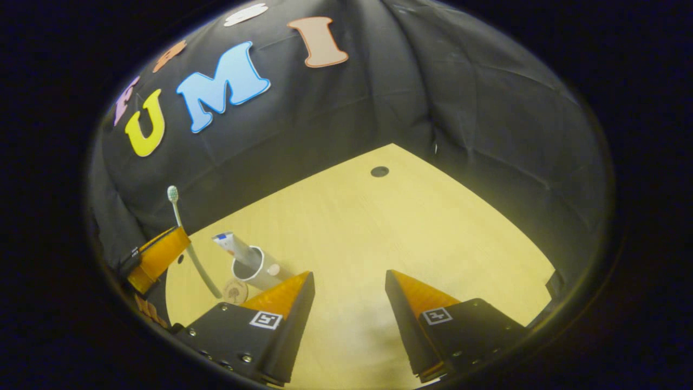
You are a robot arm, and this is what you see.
### how far away is the spot at pixel (x=221, y=138) from the camera in this shot
The depth is 46.3 centimeters.

### Is the spot at pixel (x=449, y=98) more remote from the camera than the small round wooden coaster seen at (x=234, y=291)?
Yep.

### Of the white cylindrical cup seen at (x=250, y=266) and the white toothpaste tube seen at (x=229, y=247), which lies nearer to the camera?
The closer one is the white toothpaste tube.

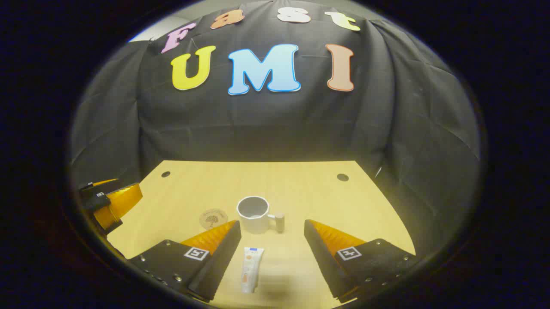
### how far away is the coaster seen at (x=213, y=218) from the camera in this shot
The depth is 37.1 centimeters.

### Is the cup seen at (x=253, y=213) more remote from the camera than the spot at pixel (x=198, y=181)?
Nope.

### Of the spot at pixel (x=301, y=157) and the spot at pixel (x=286, y=221), which lies nearer to the camera?
The closer one is the spot at pixel (x=286, y=221).

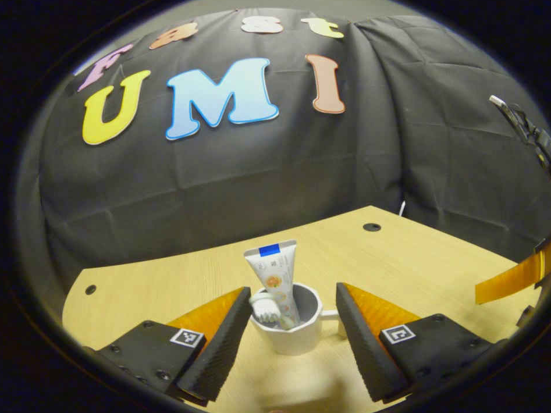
### how far away is the toothbrush seen at (x=267, y=311) from the camera in this shot
The depth is 12.0 centimeters.

### Is the desktop seen at (x=413, y=270) more remote from the camera than the toothpaste seen at (x=273, y=276)?
Yep.

### Of the spot at pixel (x=422, y=242) and the spot at pixel (x=164, y=99), which lies nearer to the camera?
The closer one is the spot at pixel (x=422, y=242).

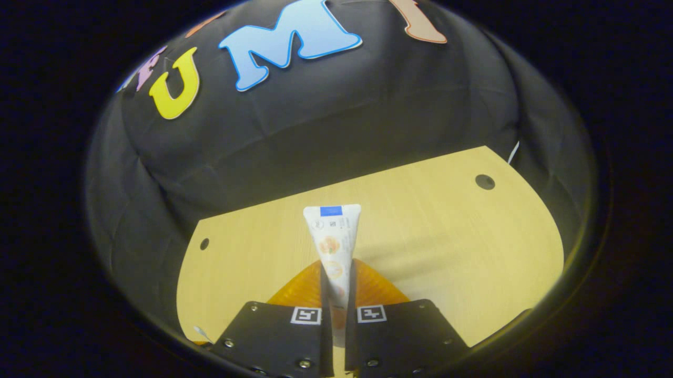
### how far away is the white toothpaste tube seen at (x=334, y=239) from the camera in this shot
The depth is 12.7 centimeters.

### Is the spot at pixel (x=298, y=157) more remote from the camera than the spot at pixel (x=345, y=220)?
Yep.

### Of the spot at pixel (x=272, y=176) and the spot at pixel (x=444, y=234), which lies nearer to the camera?
The closer one is the spot at pixel (x=444, y=234).

